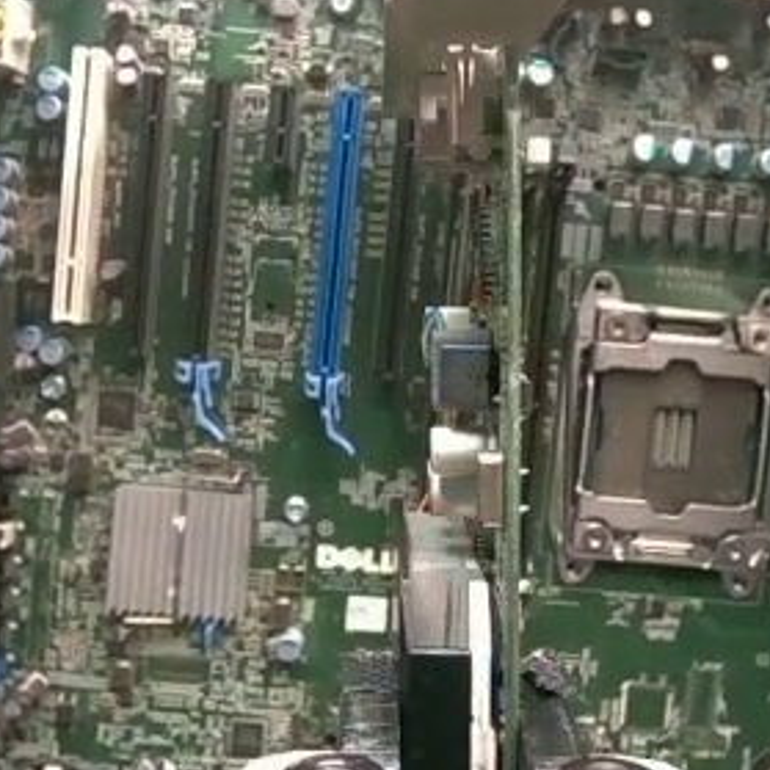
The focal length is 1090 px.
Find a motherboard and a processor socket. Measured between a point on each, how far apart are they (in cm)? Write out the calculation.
Motherboard: at (266, 365), depth: about 35.5 cm
Processor socket: at (669, 396), depth: about 35.6 cm
Difference across the image: about 13.2 cm
Depth difference = 35.6 - 35.5 = 0.1 cm
Distance = sqrt(difference across the image^2 + depth difference^2) = sqrt(13.2^2 + 0.1^2) = 13.2 cm
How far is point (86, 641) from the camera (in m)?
0.36
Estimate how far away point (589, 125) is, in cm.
35.2
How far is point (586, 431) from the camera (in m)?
0.35
